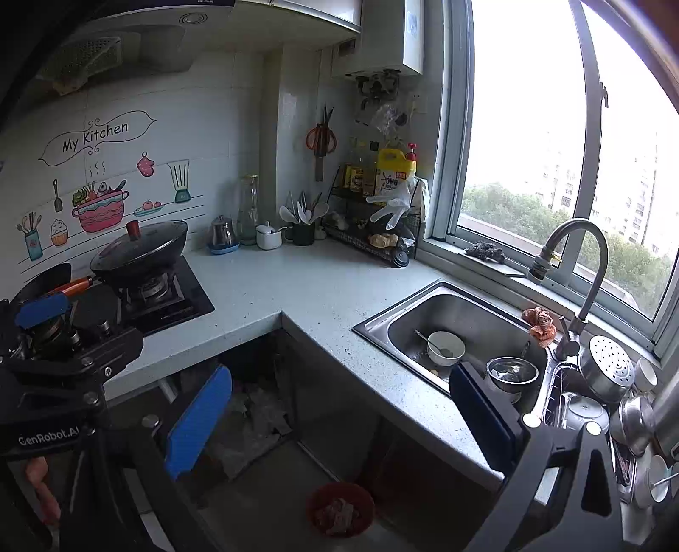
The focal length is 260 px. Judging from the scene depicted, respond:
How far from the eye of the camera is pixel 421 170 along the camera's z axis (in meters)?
0.768

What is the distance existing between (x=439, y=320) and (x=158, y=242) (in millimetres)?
809

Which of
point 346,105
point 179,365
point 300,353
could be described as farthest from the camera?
point 346,105

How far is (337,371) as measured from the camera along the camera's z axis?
18.39 inches

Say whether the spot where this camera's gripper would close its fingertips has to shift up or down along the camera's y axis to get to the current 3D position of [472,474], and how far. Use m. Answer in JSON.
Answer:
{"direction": "down", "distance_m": 0.252}

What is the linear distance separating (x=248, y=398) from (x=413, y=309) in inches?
24.36

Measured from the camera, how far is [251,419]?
82.2 cm

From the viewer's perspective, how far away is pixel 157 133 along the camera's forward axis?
22.51 inches

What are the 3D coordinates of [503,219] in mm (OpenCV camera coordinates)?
(548, -235, 723)

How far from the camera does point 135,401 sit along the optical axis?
397mm

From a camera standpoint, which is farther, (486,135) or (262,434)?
(262,434)

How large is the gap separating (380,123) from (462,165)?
1.007ft

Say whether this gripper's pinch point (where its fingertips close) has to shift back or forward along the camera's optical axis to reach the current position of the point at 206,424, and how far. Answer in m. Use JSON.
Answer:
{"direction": "back", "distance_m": 0.052}

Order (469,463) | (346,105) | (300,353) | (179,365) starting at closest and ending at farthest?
(469,463) < (179,365) < (300,353) < (346,105)

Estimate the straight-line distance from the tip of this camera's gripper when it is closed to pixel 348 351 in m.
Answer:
0.364

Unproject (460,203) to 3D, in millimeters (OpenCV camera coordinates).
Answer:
(413, -298, 792)

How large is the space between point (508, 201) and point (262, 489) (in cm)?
138.2

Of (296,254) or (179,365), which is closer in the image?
(179,365)

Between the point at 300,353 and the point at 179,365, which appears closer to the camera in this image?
the point at 179,365

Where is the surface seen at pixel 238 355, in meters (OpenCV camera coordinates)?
(-0.351, 0.226, 0.798)

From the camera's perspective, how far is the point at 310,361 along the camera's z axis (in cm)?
55.9

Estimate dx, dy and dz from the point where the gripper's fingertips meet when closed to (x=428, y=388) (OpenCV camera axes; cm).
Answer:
(15.1, 14.0, 27.9)

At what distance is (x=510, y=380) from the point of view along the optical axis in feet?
1.699

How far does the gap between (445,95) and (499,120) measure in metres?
0.198

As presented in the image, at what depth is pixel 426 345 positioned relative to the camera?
75.2 centimetres

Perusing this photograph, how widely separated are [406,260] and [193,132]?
88.3cm

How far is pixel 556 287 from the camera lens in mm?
602
